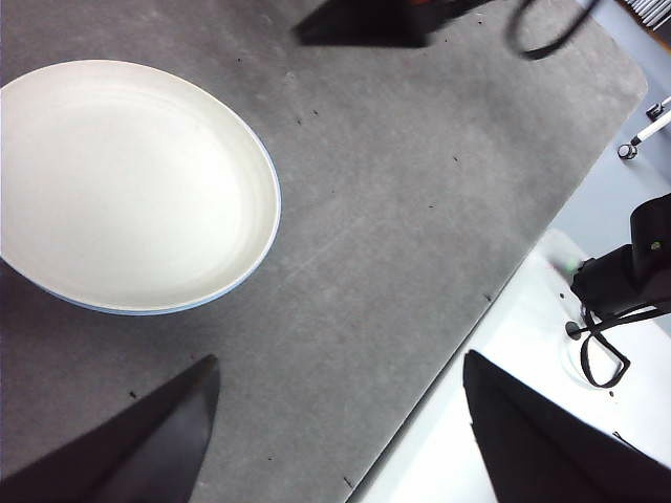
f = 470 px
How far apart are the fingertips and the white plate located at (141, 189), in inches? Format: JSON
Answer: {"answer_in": 10.9}
